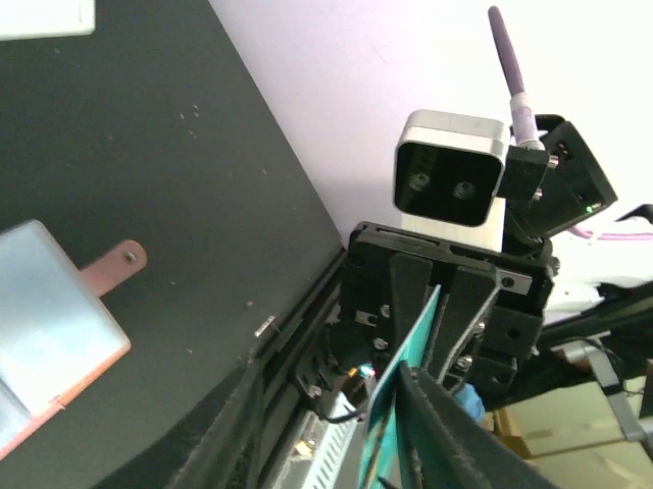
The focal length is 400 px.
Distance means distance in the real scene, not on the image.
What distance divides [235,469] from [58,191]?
11.46 inches

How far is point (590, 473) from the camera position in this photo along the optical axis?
3.228 metres

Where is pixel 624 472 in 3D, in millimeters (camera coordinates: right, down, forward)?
(2344, 1774, 3133)

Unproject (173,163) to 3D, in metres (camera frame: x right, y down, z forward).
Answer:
(-0.159, -0.087, 0.413)

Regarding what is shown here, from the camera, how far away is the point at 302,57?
0.714 m

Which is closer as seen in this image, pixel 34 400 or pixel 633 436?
pixel 34 400

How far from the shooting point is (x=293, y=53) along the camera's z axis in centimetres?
71.5

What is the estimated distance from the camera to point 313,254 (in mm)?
607

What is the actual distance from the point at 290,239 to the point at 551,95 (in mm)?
468

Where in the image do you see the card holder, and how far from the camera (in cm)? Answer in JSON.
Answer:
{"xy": [51, 325], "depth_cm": 23.5}

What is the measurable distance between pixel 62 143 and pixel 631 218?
52.5cm

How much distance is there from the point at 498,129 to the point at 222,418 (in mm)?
143

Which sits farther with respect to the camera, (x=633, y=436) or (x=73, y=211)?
(x=633, y=436)

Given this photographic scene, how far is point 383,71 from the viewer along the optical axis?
2.248 ft

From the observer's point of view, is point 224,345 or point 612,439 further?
point 612,439

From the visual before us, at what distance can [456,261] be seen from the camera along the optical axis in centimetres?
18.3

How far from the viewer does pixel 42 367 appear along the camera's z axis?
225mm

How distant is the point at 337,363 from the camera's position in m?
0.491
